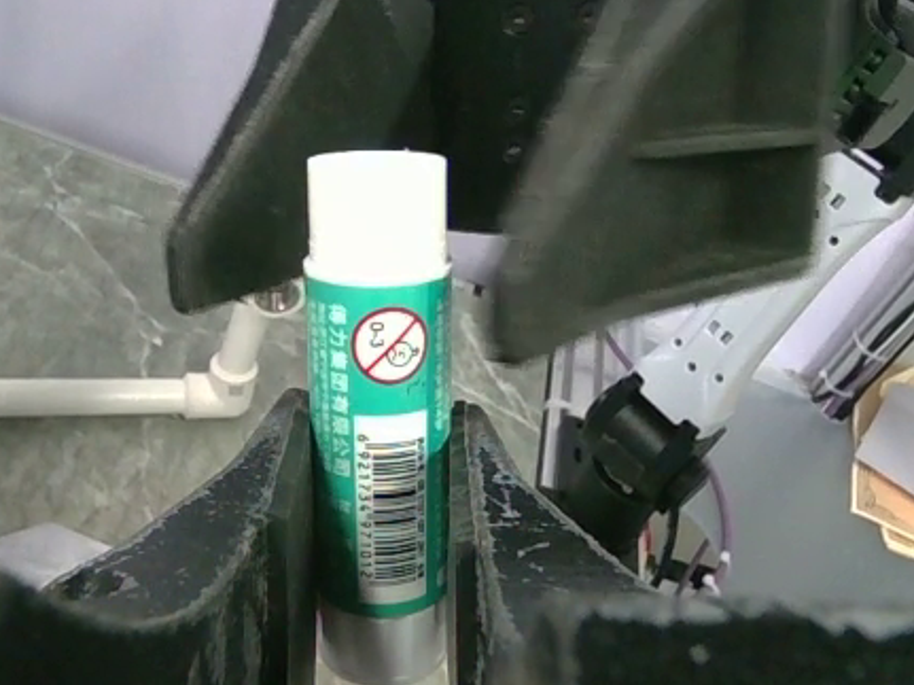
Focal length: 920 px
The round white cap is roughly 1.7cm across.
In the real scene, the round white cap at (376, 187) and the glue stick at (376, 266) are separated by 1.0cm, point to point.
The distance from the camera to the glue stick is 11.7cm.
